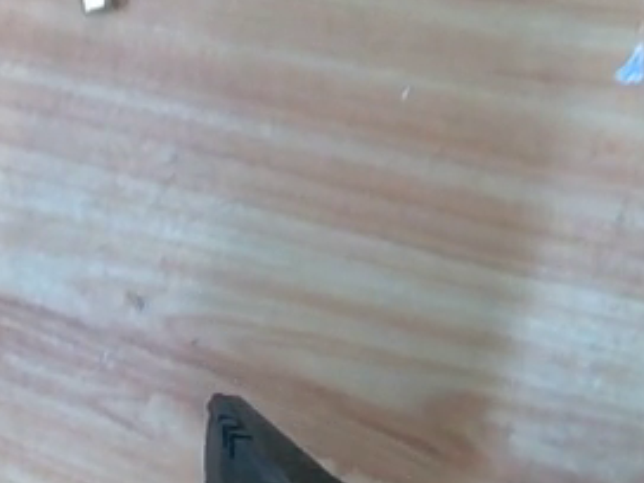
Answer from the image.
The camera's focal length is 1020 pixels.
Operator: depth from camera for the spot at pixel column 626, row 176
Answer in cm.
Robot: 20.2cm
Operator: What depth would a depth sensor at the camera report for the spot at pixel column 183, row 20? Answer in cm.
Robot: 21.0cm
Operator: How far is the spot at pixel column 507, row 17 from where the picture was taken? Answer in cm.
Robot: 20.2cm
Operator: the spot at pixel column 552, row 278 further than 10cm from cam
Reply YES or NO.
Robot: YES
